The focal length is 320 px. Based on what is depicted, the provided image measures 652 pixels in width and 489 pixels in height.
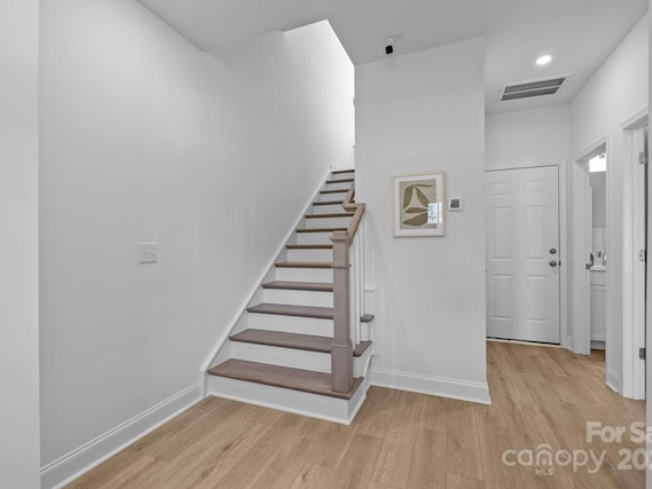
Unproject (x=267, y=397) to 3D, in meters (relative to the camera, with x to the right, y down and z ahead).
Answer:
(-0.39, 1.05, 2.18)

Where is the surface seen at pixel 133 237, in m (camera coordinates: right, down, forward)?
(-1.10, -0.04, 1.86)

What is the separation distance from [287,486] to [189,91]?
2421 mm

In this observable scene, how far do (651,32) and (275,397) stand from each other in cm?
252

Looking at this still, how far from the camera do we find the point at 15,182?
1.13 m

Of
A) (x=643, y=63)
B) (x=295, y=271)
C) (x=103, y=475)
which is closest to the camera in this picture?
(x=103, y=475)

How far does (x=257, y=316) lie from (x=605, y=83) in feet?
11.3

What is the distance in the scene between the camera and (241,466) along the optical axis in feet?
5.36

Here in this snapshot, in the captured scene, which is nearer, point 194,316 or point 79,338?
point 79,338

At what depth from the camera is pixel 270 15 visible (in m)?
1.97

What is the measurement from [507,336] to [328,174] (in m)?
3.03

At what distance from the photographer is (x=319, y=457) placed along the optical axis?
5.49 ft

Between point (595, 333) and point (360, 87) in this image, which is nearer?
point (360, 87)

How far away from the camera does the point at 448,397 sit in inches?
90.2

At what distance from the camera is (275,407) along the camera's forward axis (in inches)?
84.9

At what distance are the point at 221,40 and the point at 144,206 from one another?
128 cm

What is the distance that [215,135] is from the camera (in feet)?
8.05

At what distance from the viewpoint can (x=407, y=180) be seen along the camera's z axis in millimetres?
2439

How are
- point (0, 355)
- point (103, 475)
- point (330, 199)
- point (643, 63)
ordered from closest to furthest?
point (0, 355) → point (103, 475) → point (643, 63) → point (330, 199)

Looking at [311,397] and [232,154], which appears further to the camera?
[232,154]

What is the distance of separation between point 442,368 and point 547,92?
9.28 feet

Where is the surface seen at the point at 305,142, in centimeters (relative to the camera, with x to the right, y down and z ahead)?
(-25, -125, 391)

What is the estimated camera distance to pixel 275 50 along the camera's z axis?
3.31 meters
